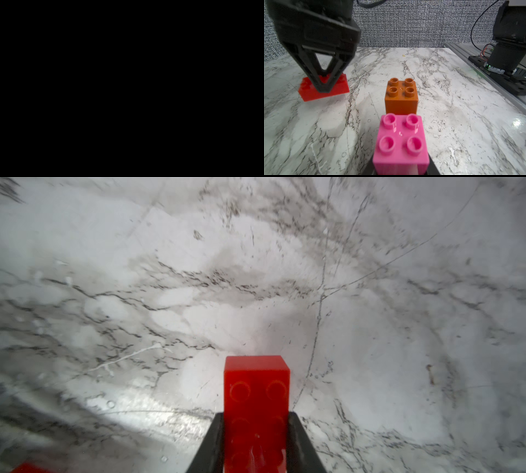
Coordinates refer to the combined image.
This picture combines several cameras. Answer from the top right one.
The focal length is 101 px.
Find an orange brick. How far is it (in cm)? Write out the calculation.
Position in the image: (401, 96)
Edge pixels: (385, 96), (418, 96)
Size in pixels = 418 − 385 = 33 px
True size ≈ 3.0 cm
Distance from the camera = focal length × true size / size in pixels = 101 × 3.0 / 33 = 9.2 cm
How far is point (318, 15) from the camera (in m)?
0.094
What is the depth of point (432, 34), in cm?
50.9
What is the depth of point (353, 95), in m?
0.187
